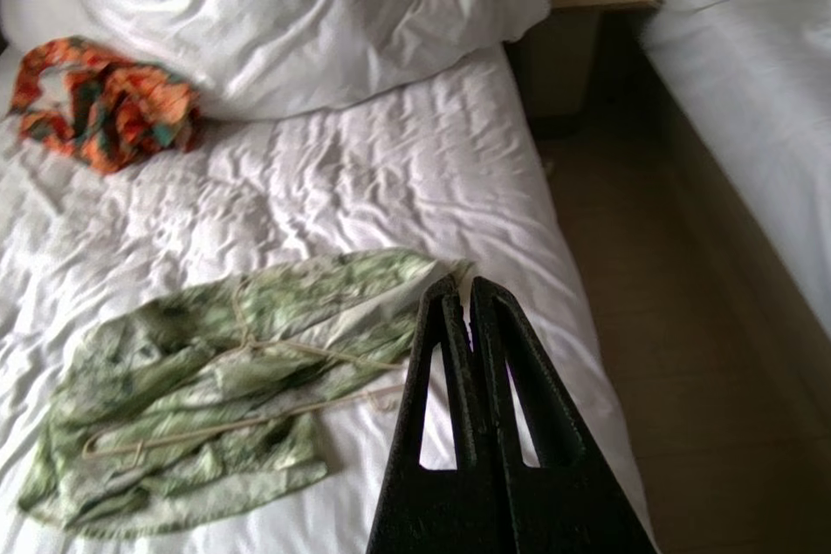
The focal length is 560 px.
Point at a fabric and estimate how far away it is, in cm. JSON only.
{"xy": [106, 107], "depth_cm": 98.6}
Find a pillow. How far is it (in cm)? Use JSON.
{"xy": [280, 58], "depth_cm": 102.8}
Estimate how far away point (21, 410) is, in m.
0.719
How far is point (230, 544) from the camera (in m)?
0.604
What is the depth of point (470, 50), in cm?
117.5
